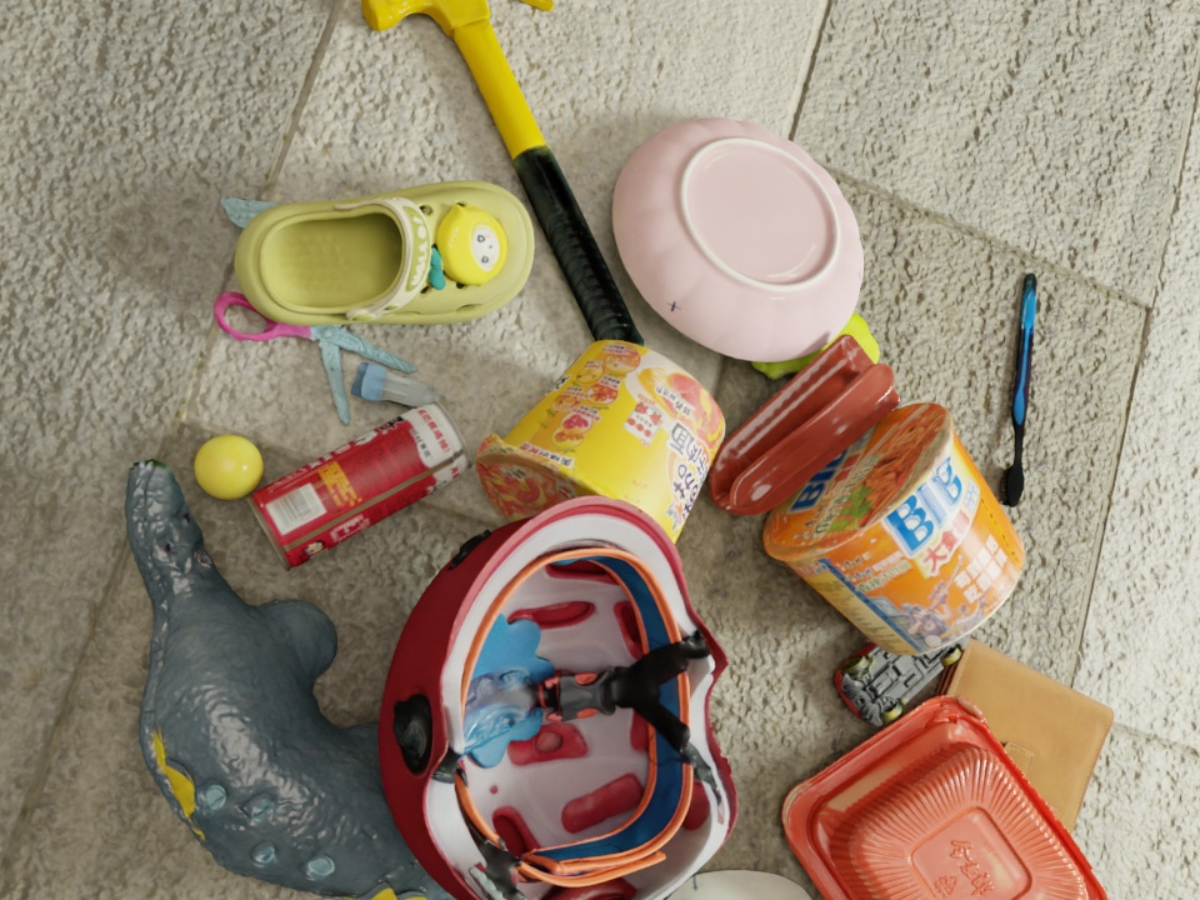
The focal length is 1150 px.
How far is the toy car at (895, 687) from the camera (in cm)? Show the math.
Edge pixels: (874, 727), (960, 643)
Real size parallel to the image plane ≈ 8.6 cm
Apparent size = sqrt((960 - 874)^2 + (727 - 643)^2) = 120 px
Depth = focal length * real size / apparent size = 1150 * 8.6 / 120 = 82.4 cm
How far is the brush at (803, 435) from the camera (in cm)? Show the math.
Edge pixels: (719, 507), (887, 364)
Real size parallel to the image plane ≈ 15.0 cm
Apparent size = sqrt((887 - 719)^2 + (507 - 364)^2) = 221 px
Depth = focal length * real size / apparent size = 1150 * 15.0 / 221 = 78.1 cm
